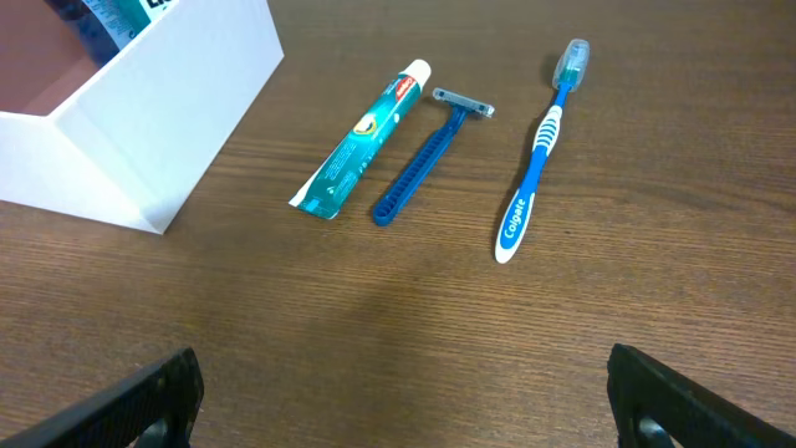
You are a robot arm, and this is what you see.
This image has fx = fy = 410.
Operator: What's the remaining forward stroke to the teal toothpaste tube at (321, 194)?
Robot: 16 centimeters
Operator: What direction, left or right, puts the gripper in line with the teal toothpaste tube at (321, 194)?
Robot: Left
